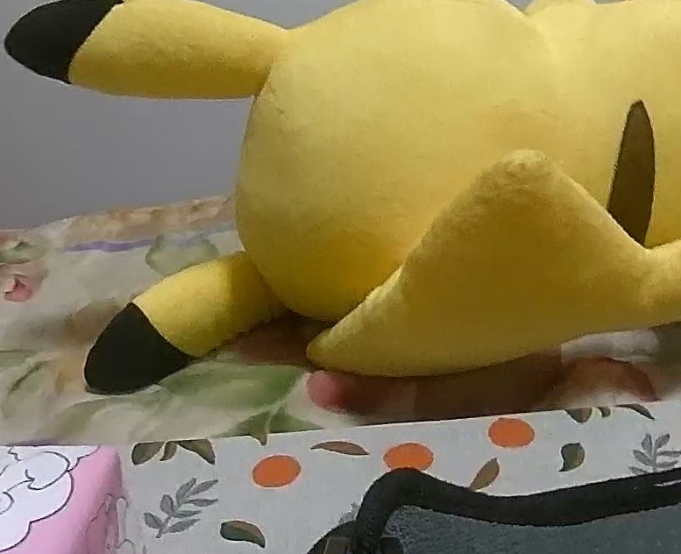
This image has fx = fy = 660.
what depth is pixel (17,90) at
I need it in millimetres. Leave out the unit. 1336
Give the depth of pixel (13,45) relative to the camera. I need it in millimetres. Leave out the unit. 342
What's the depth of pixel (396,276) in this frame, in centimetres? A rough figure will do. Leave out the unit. 30
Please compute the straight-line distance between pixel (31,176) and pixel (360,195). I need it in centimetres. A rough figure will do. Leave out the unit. 133
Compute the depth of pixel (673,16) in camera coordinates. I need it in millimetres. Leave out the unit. 365
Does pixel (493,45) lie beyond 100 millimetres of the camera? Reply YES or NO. YES.
